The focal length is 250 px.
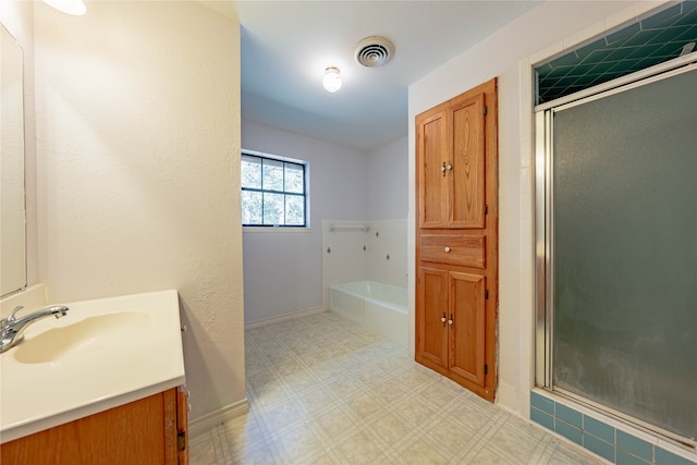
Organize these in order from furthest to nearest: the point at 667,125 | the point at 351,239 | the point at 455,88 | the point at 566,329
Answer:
the point at 351,239, the point at 455,88, the point at 566,329, the point at 667,125

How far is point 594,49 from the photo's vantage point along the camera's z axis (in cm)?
128

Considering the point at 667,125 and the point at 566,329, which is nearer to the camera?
the point at 667,125

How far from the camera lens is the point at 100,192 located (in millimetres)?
1186

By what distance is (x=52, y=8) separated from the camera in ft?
3.65

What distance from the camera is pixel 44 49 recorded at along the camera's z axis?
108cm

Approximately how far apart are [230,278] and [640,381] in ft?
7.12

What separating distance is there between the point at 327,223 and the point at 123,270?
2.47 meters

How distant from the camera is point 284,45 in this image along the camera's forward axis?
1.69 meters

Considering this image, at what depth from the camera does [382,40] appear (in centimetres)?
163

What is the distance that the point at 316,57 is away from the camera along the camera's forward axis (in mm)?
1799

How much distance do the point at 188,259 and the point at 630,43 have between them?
8.28 ft

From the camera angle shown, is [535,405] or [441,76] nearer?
[535,405]

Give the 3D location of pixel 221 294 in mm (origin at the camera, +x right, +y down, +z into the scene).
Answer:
(-753, 368, 1485)

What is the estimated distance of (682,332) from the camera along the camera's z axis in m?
1.10

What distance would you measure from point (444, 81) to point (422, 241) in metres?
1.21

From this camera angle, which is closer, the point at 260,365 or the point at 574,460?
the point at 574,460

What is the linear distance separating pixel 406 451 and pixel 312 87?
8.52ft

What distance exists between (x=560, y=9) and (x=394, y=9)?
0.85 m

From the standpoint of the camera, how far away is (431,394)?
1677 millimetres

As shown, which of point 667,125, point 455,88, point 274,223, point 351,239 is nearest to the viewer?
point 667,125

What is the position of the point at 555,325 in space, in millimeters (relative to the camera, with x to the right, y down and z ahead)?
(1180, 526, 1424)

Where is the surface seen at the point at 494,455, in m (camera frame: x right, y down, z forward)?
(0.72, 1.10, 1.23)
